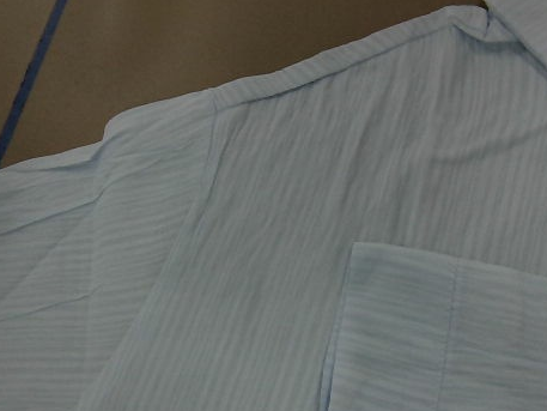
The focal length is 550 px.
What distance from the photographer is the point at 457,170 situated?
0.878 ft

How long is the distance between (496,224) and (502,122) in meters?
0.052

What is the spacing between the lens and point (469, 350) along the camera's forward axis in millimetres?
239

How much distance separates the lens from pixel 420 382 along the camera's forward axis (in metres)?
0.241

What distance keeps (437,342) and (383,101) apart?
0.125 metres

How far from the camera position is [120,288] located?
0.302 meters

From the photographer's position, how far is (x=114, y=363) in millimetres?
287

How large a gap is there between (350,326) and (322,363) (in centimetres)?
2.2

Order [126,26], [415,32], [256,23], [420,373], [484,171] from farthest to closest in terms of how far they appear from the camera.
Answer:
1. [126,26]
2. [256,23]
3. [415,32]
4. [484,171]
5. [420,373]

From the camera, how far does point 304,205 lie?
286 millimetres

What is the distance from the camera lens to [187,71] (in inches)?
13.26

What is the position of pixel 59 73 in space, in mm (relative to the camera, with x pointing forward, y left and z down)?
(368, 141, -86)

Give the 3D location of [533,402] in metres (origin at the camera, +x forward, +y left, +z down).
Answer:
(0.226, -0.108, 0.081)

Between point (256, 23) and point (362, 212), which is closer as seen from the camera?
point (362, 212)

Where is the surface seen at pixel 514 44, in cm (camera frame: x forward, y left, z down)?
(28.0, -12.1, -8.1)

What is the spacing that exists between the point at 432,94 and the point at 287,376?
6.22 inches

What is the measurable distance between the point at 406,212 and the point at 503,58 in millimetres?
93

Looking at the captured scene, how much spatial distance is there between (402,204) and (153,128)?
0.153 metres

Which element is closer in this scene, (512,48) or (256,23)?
(512,48)

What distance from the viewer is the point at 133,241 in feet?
1.013

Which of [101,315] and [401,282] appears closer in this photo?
[401,282]

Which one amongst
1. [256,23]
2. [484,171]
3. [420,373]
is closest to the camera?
[420,373]

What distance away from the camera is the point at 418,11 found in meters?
0.303
